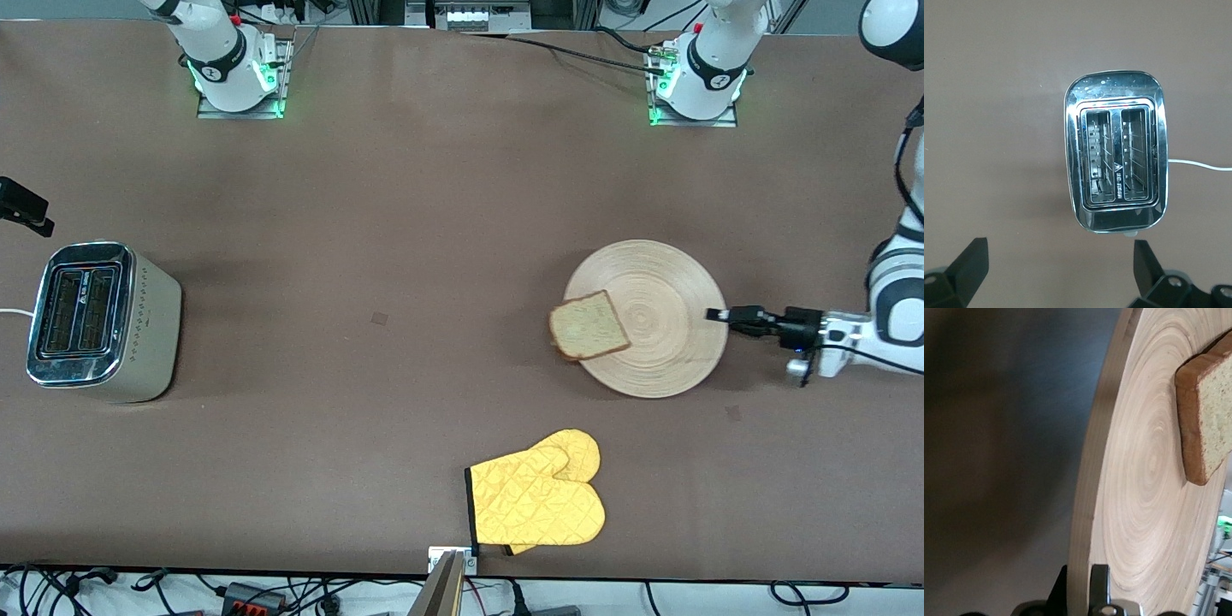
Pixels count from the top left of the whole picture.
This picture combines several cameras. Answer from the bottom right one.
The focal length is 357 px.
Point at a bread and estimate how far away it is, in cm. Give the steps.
Location: (1227, 397)
Edges: (1209, 480), (1229, 330)
Span in pixels = sqrt((1229 - 1209)^2 + (480 - 330)^2) = 151 px
True span ≈ 11.5 cm
Distance = focal length * true span / span in pixels = 357 * 11.5 / 151 = 27.2 cm
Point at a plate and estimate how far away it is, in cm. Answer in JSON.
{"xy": [1150, 466], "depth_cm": 21.8}
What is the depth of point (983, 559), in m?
0.19
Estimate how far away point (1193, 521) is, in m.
0.31
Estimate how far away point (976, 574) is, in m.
0.18
